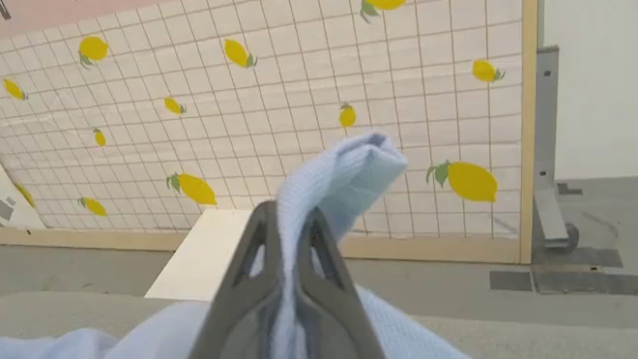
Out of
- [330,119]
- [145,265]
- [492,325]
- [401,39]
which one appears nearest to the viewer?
[492,325]

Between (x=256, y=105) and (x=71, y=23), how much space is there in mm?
416

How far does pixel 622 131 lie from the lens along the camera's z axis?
0.971 meters

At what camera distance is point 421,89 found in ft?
2.705

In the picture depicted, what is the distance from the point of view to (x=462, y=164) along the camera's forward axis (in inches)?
35.06

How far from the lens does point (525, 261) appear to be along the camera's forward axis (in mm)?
985

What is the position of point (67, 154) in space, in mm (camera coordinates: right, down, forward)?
(-630, -62, 1142)

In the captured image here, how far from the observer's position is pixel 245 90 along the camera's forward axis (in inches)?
35.82

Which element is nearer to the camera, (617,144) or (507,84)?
(507,84)

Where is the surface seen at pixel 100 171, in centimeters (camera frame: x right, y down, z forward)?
(-54.7, -1.9, 115.1)

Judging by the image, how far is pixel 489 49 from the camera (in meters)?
0.762

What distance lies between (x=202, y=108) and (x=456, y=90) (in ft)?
1.595

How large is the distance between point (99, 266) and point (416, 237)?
2.824 feet

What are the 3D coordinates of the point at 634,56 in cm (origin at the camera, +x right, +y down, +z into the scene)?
(55.7, -21.8, 88.8)

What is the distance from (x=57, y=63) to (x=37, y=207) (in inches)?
20.78

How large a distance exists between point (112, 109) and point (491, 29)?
0.771m

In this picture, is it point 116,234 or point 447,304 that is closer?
point 447,304

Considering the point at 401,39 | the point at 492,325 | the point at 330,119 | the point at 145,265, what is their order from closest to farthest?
the point at 492,325, the point at 401,39, the point at 330,119, the point at 145,265

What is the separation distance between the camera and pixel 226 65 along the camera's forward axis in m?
0.886

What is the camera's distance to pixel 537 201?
3.283ft

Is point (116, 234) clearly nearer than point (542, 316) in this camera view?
No

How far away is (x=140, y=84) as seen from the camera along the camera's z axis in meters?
0.962

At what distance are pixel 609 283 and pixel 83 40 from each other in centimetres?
110.2
